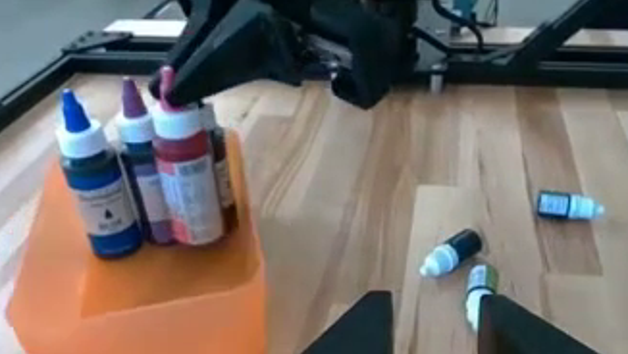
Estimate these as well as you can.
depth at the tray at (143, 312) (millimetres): 315
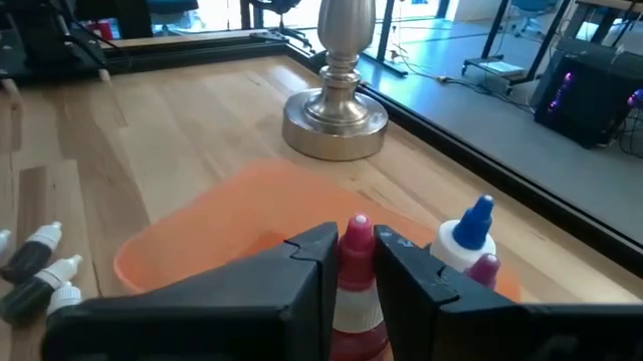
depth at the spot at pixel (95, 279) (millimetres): 221
